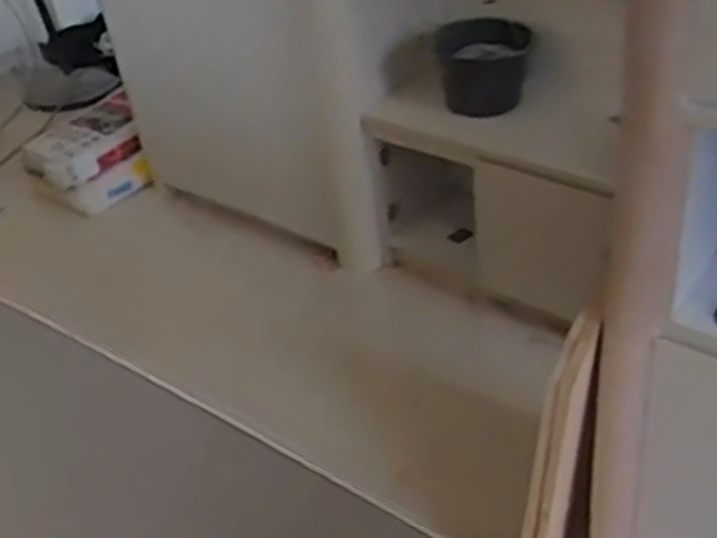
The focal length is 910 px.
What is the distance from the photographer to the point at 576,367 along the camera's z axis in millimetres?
1316

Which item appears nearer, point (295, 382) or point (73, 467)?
point (73, 467)

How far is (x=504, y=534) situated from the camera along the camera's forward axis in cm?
206.1

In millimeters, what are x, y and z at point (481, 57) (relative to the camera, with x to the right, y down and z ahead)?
(315, -541, 2320)

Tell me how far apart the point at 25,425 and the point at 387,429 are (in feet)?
3.685

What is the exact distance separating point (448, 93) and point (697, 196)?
122.1 centimetres

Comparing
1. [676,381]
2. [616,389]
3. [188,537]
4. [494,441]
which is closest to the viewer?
[188,537]

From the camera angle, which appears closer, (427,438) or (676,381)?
(676,381)

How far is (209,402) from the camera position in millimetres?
1092

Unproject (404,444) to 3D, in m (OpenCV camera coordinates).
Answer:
(0.106, 0.407, 2.109)

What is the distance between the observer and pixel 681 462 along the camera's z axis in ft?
4.481

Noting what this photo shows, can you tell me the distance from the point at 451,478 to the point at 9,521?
1.188 m

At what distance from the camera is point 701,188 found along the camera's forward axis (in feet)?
4.048

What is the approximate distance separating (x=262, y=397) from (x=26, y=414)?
1.107 metres

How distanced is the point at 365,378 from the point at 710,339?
1098 millimetres

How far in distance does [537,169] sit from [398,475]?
78.6 cm

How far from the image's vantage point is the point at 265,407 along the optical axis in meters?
2.223

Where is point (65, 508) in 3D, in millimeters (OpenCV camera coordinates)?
(-343, 281, 1086)

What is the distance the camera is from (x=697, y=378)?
1253mm

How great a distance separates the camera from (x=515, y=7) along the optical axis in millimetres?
2372

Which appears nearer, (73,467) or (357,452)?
(73,467)

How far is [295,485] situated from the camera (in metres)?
1.005

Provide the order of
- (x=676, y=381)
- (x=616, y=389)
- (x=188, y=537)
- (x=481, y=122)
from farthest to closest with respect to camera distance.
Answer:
(x=481, y=122), (x=616, y=389), (x=676, y=381), (x=188, y=537)
